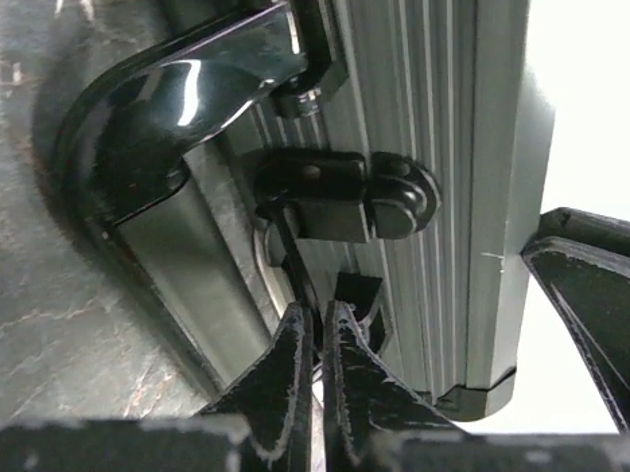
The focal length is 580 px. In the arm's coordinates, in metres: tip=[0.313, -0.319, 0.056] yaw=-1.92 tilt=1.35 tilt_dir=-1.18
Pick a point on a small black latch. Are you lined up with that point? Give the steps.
Small black latch: pixel (356, 202)
Going straight down, the gripper lands at: (236, 309)
Gap right in the image ≈ 0.017 m
Gap up in the image ≈ 0.027 m
Image right, in the arm's axes = (cos(yaw), sin(yaw)) = (cos(-1.92), sin(-1.92)) = (-0.342, -0.940)
Image up, in the arm's axes = (-sin(yaw), cos(yaw)) = (0.940, -0.342)
Move = gap right * image right + gap up * image up = 0.017 * (-0.342, -0.940) + 0.027 * (0.940, -0.342) = (0.020, -0.025) m
Goal = tip + move = (0.313, -0.319) + (0.020, -0.025) = (0.333, -0.344) m
Length of the move = sqrt(0.020^2 + (-0.025)^2) = 0.032 m
Lined up (within 0.02 m)? 0.032 >= 0.02, so no
